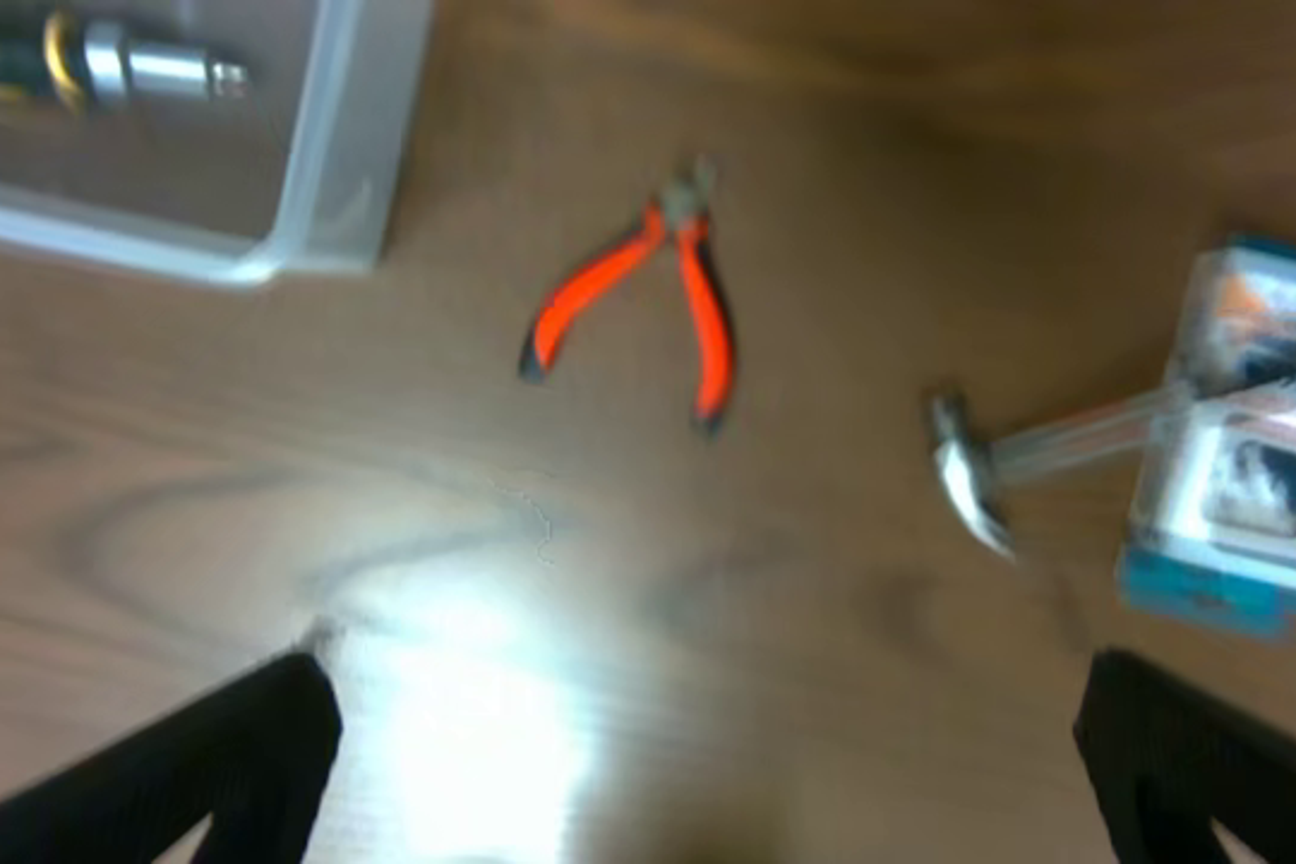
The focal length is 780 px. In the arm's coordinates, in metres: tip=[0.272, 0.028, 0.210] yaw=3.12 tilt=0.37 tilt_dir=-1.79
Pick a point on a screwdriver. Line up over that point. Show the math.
Screwdriver: at (13, 58)
Going straight down, the gripper lands at: (662, 479)
Offset right in the picture ≈ -0.234 m
Offset up in the picture ≈ 0.153 m
Picture right, in the arm's axes = (cos(yaw), sin(yaw)) = (cos(3.12), sin(3.12)) = (-1.000, 0.022)
Picture up, in the arm's axes = (-sin(yaw), cos(yaw)) = (-0.022, -1.000)
Move = offset right · picture right + offset up · picture up = -0.234 · (-1.000, 0.022) + 0.153 · (-0.022, -1.000) = (0.231, -0.158) m
Goal = tip + move = (0.272, 0.028) + (0.231, -0.158) = (0.503, -0.130) m
Length of the move = √(0.231² + (-0.158)²) = 0.280 m
Lined up already (within 0.02 m)? 0.280 ≥ 0.02, so no
